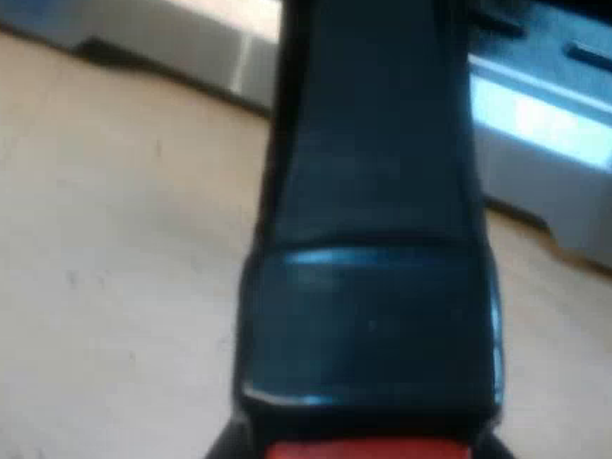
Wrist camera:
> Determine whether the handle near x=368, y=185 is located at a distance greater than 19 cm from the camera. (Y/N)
N
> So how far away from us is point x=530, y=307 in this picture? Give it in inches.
11
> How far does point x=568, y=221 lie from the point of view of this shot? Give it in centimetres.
25
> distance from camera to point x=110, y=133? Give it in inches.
12
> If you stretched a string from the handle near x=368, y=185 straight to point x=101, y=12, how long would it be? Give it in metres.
0.20
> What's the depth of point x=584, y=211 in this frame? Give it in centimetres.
24
